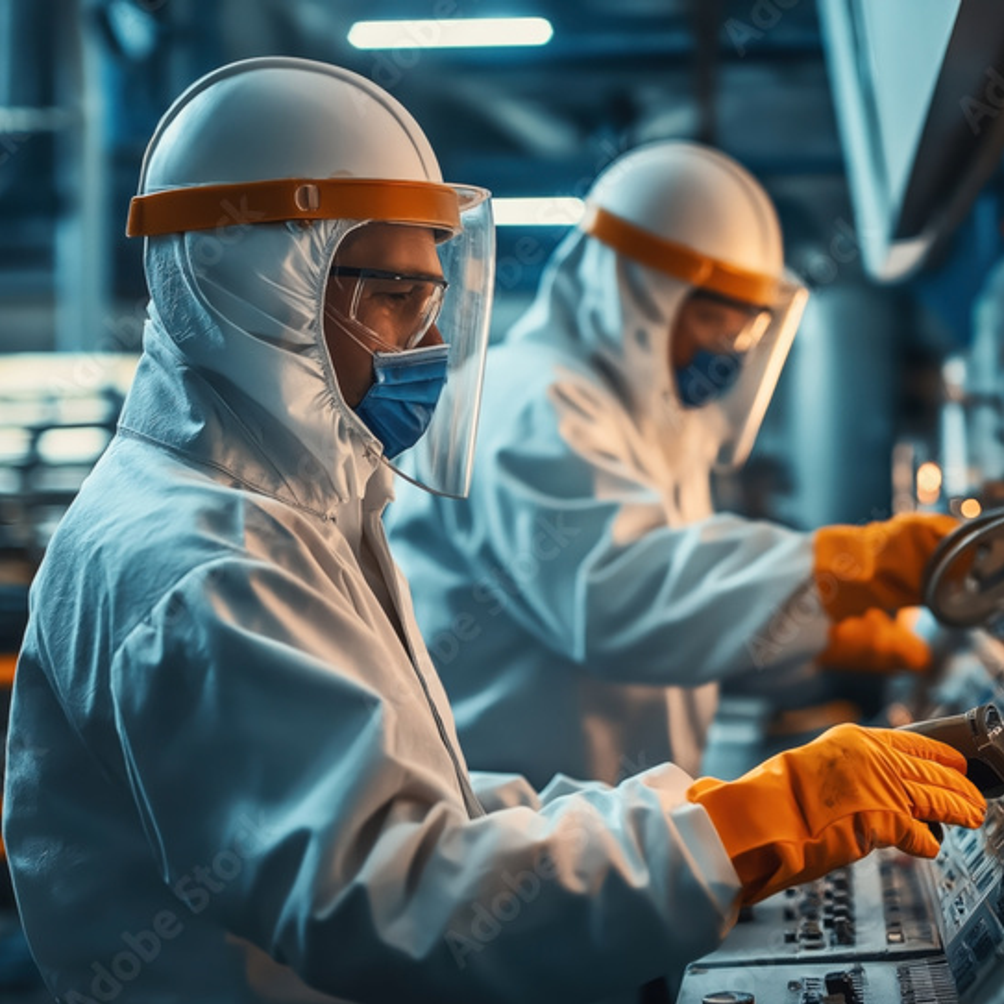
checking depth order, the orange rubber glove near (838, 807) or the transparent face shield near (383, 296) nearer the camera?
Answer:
Going with the orange rubber glove.
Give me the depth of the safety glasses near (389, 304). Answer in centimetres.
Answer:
Estimated at 149.2 centimetres.
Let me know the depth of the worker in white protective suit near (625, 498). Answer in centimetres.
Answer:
About 199.9 centimetres.
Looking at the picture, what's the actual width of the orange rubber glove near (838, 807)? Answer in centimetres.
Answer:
It's about 10.0 centimetres across.
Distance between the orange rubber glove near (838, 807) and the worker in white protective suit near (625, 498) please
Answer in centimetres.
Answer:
It comes to 76.9 centimetres.
